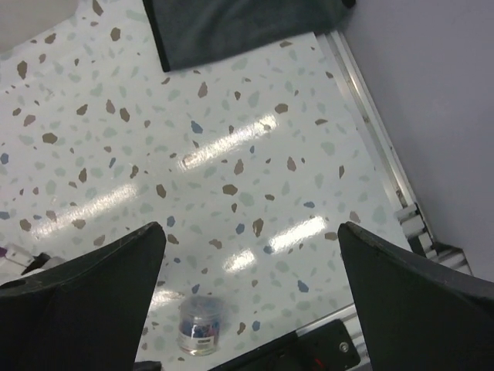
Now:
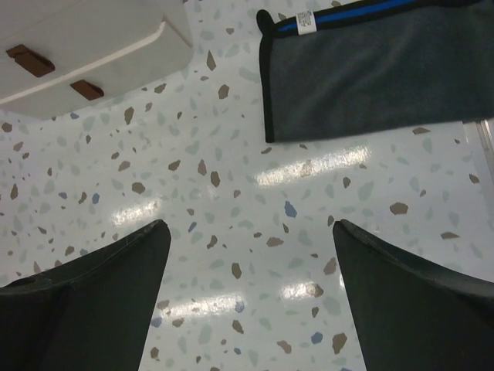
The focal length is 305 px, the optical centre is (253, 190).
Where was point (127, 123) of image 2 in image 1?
[22, 77]
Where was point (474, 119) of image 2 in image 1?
[322, 31]
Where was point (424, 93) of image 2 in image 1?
[281, 13]
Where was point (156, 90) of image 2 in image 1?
[46, 41]
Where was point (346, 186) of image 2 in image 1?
[238, 99]
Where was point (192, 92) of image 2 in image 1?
[85, 38]
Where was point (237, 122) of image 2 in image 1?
[134, 60]
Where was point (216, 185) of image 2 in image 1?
[127, 120]
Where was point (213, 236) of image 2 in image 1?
[134, 166]
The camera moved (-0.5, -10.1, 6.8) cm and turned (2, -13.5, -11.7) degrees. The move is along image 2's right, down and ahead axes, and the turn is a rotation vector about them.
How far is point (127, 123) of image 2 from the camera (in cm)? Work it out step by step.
Same point in image 1: (22, 77)
Lens distortion: small
Without the rotation = (22, 77) rotated by (-2, 13.5, 11.7) degrees = (143, 70)
Disparity in y = 70 - 123 = -53 px
Pixels from centre = 70 - 190 = -120 px
Depth = (focal length · move down - pixels from centre · move ahead) / disparity = (305 · (-10.1) - (-120) · 6.8) / (-53) = (-3080.5 - (-816)) / (-53) = -2264.5 / (-53) = 42.7 cm
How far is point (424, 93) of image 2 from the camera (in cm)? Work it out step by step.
Same point in image 1: (281, 13)
Lens distortion: small
Without the rotation = (281, 13) rotated by (-2, 13.5, 11.7) degrees = (392, 33)
Disparity in y = 33 - 93 = -60 px
Pixels from centre = 33 - 190 = -157 px
Depth = (focal length · move down - pixels from centre · move ahead) / disparity = (305 · (-10.1) - (-157) · 6.8) / (-60) = (-3080.5 - (-1067.6)) / (-60) = -2012.9 / (-60) = 33.5 cm
